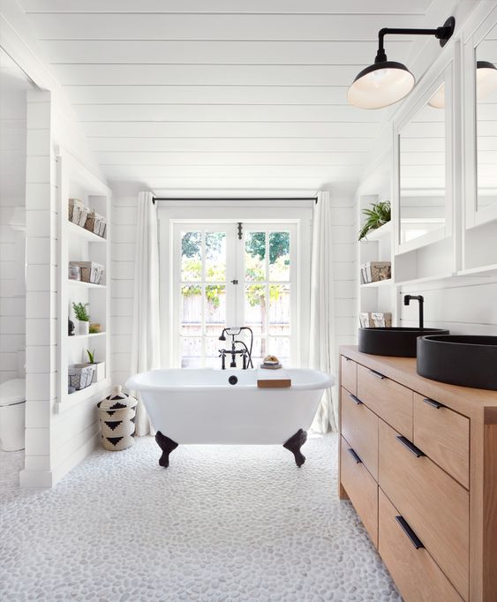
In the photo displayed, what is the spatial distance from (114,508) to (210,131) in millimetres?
2547

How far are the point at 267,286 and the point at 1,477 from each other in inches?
99.1

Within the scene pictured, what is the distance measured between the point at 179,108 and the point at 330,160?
1.25 meters

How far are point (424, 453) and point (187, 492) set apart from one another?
1.61 m

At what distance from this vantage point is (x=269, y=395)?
7.71 feet

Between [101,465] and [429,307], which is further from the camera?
[101,465]

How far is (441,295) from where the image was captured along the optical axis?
72.4 inches

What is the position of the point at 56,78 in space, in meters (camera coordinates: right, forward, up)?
(-1.20, 2.15, 1.39)

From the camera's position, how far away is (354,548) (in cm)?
168

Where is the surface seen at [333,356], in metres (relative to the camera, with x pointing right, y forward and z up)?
(0.76, 3.09, -0.49)

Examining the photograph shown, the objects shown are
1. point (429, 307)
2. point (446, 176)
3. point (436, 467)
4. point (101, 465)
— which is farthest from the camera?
point (101, 465)

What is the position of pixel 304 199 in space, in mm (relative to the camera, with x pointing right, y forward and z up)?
(532, 3242, 951)

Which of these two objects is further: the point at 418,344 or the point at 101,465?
the point at 101,465

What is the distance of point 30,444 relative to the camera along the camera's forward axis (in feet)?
7.23

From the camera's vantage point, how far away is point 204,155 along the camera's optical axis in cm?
275

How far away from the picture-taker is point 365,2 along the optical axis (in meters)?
1.71

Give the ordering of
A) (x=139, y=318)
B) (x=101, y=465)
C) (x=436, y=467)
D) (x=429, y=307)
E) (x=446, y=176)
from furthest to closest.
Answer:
(x=139, y=318)
(x=101, y=465)
(x=429, y=307)
(x=446, y=176)
(x=436, y=467)

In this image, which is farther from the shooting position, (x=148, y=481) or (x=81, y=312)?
(x=81, y=312)

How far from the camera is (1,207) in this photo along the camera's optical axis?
316 centimetres

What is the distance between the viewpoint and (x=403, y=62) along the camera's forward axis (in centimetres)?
197

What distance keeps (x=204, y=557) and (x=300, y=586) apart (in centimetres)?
46

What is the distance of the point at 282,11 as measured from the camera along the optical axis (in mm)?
1740

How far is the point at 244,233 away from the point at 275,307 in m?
0.79
